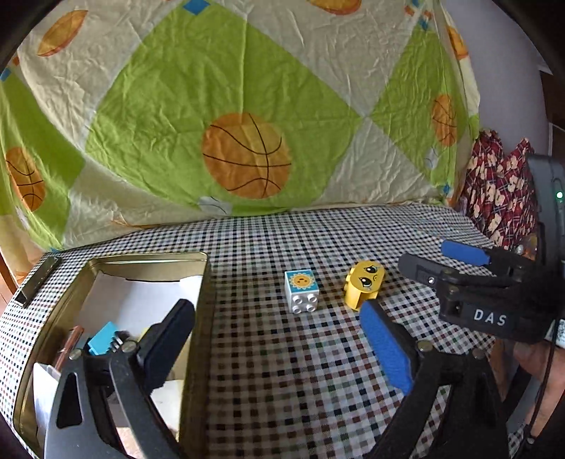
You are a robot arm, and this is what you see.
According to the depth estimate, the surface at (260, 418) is 130 mm from the camera.
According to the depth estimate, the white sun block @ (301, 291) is 219 mm from the camera.
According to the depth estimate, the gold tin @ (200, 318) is 176 mm from the camera.
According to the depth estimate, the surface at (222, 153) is 331 mm from the camera.
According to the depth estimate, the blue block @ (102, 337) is 142 mm from the camera.
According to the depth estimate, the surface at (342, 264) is 306 mm from the camera.
